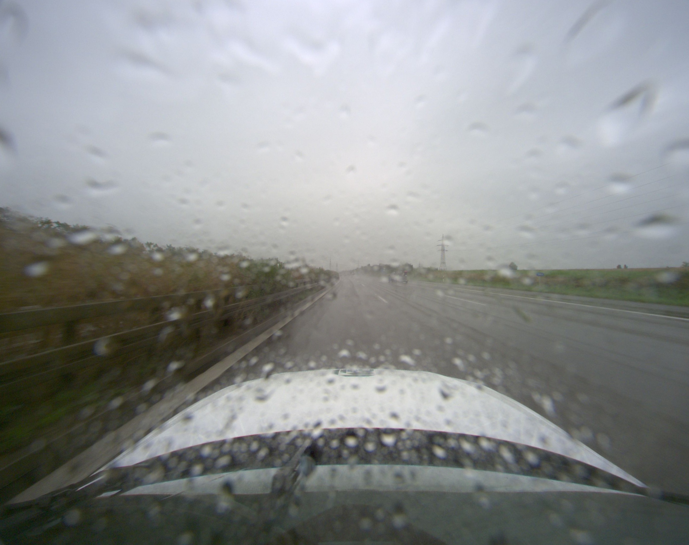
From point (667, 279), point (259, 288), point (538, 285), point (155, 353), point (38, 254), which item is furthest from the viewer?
point (538, 285)

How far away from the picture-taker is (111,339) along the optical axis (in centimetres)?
329

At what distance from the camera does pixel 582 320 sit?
773 cm

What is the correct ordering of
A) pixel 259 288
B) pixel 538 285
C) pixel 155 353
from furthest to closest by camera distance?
pixel 538 285
pixel 259 288
pixel 155 353

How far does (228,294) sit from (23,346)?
421 cm

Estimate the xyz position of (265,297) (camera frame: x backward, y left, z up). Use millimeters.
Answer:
(-9086, 2957, -911)

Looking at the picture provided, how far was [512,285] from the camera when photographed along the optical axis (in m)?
25.6

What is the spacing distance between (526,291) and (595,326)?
596 inches

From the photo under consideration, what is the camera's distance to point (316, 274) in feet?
88.9

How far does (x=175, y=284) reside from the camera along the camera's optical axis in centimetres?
520

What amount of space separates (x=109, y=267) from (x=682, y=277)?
2313cm

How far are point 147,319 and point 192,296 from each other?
3.30 ft

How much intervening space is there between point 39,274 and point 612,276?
25005 millimetres

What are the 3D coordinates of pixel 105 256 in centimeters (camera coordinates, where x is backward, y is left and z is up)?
(-392, 371, 22)

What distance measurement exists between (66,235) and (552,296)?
24.9 m

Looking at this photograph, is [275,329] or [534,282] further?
[534,282]

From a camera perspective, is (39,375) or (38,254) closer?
(39,375)

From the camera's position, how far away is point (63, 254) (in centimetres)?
338

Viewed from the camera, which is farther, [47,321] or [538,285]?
[538,285]

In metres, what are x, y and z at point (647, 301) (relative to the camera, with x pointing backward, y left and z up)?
(-12.13, -14.02, -1.41)

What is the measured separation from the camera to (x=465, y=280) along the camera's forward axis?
3679cm

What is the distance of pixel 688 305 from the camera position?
1060 cm

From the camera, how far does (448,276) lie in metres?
45.2
